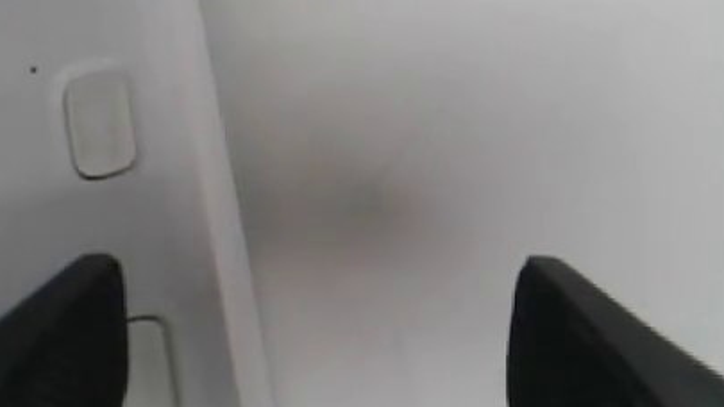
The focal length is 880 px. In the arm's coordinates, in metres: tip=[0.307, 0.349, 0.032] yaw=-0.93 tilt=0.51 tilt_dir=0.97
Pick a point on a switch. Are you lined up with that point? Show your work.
Switch: pixel (99, 115)
Where the gripper would land: (352, 330)
Error right in the image ≈ -0.041 m
Error up in the image ≈ 0.037 m
Image right, in the arm's axes = (cos(yaw), sin(yaw)) = (cos(-0.93), sin(-0.93)) = (0.598, -0.802)
Image up, in the arm's axes = (-sin(yaw), cos(yaw)) = (0.802, 0.598)
Move = error right × image right + error up × image up = -0.041 × (0.598, -0.802) + 0.037 × (0.802, 0.598) = (0.005, 0.055) m
Target = tip + move = (0.307, 0.349) + (0.005, 0.055) = (0.312, 0.404) m
Distance to move = √(0.005² + 0.055²) = 0.055 m
Lined up (within 0.02 m)? 0.055 ≥ 0.02, so no
